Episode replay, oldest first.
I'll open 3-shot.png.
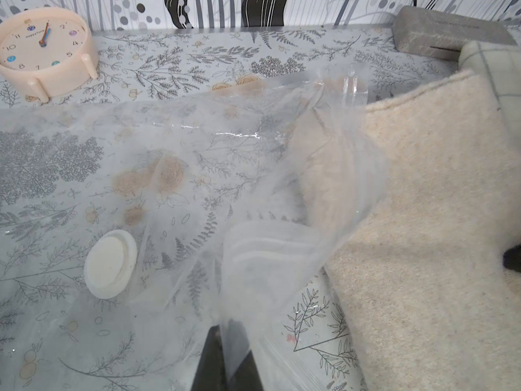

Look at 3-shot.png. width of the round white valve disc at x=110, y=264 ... 50 millimeters
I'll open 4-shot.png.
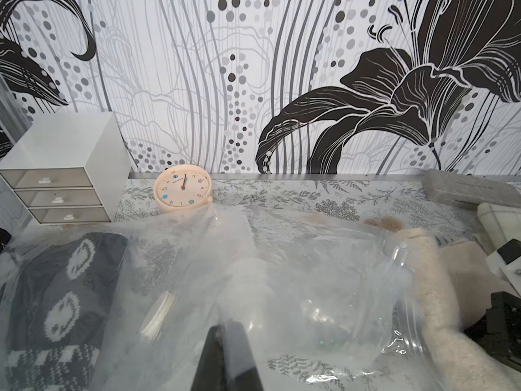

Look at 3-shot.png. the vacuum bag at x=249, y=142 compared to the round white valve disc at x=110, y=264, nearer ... the round white valve disc
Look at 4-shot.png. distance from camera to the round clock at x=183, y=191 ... 562 millimeters
